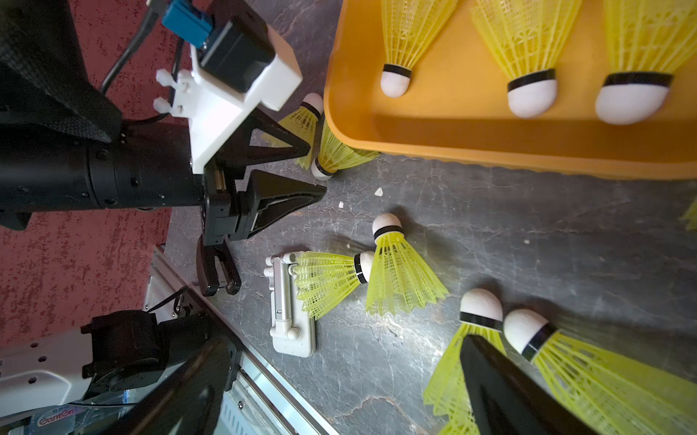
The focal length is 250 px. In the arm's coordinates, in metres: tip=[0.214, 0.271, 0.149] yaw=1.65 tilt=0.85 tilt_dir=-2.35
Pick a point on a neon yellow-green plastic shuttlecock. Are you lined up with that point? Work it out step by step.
Neon yellow-green plastic shuttlecock: at (405, 286)
Going straight down, the gripper lands at: (445, 298)
Gap right in the picture ≈ -0.016 m
Gap up in the picture ≈ 0.012 m
Picture right, in the arm's axes = (cos(yaw), sin(yaw)) = (cos(1.65), sin(1.65)) = (-0.079, 0.997)
Picture up, in the arm's axes = (-sin(yaw), cos(yaw)) = (-0.997, -0.079)
Move = gap right · picture right + gap up · picture up = -0.016 · (-0.079, 0.997) + 0.012 · (-0.997, -0.079) = (-0.011, -0.017) m
New position = tip + move = (0.214, 0.271) + (-0.011, -0.017) = (0.203, 0.254) m
Length of the move = √((-0.011)² + (-0.017)²) = 0.02025 m
Lined up (within 0.02 m)? 0.02025 ≥ 0.02, so no
